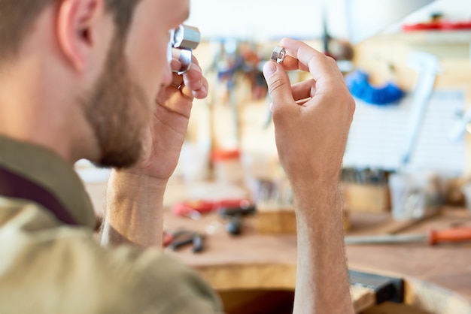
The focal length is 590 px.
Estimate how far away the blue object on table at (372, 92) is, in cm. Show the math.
Opposite edges: (345, 78), (399, 100)
Real span parallel to the image plane ≈ 19.9 cm
Span in the image = √((399 − 345)² + (100 − 78)²) = 58 px
Distance from the camera = focal length × real span / span in the image = 590 × 19.9 / 58 = 202.4 cm
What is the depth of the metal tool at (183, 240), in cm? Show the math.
Opposite edges: (165, 239), (204, 243)
Real span parallel to the image plane ≈ 10.2 cm
Span in the image = √((204 − 165)² + (243 − 239)²) = 39 px
Distance from the camera = focal length × real span / span in the image = 590 × 10.2 / 39 = 154.3 cm
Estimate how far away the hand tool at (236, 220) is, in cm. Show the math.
Opposite edges: (219, 211), (255, 211)
Real span parallel to the image plane ≈ 11.0 cm
Span in the image = 255 − 219 = 36 px
Distance from the camera = focal length × real span / span in the image = 590 × 11.0 / 36 = 180.3 cm
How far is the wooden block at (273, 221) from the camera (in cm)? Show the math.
Opposite edges: (255, 221), (295, 221)
Real span parallel to the image plane ≈ 11.1 cm
Span in the image = 295 − 255 = 40 px
Distance from the camera = focal length × real span / span in the image = 590 × 11.1 / 40 = 163.7 cm
